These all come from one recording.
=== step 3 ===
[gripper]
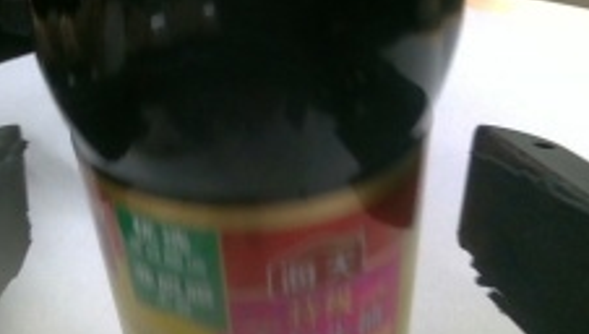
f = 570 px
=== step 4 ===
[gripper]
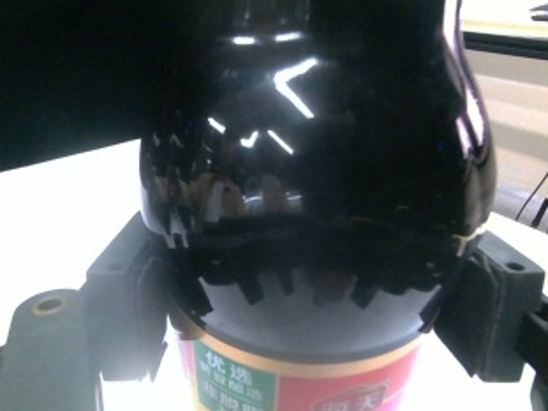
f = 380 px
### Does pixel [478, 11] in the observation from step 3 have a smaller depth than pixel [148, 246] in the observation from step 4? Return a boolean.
False

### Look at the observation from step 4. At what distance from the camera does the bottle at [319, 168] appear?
Approx. 5.3 cm

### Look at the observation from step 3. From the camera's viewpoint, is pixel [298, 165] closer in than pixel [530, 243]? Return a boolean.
True

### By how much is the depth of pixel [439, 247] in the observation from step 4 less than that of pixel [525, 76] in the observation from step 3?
32.4 cm

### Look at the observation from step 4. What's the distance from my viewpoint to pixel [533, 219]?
Approx. 126.6 cm

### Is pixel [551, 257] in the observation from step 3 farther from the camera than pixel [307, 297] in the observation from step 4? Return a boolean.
True

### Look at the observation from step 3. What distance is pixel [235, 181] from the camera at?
Approx. 6.6 cm

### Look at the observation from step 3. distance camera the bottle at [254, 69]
Approx. 5.7 cm

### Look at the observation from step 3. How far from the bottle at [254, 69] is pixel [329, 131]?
Approx. 1.2 cm

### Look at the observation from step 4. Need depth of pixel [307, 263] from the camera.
Approx. 5.8 cm

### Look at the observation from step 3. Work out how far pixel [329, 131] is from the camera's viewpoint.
Approx. 6.3 cm

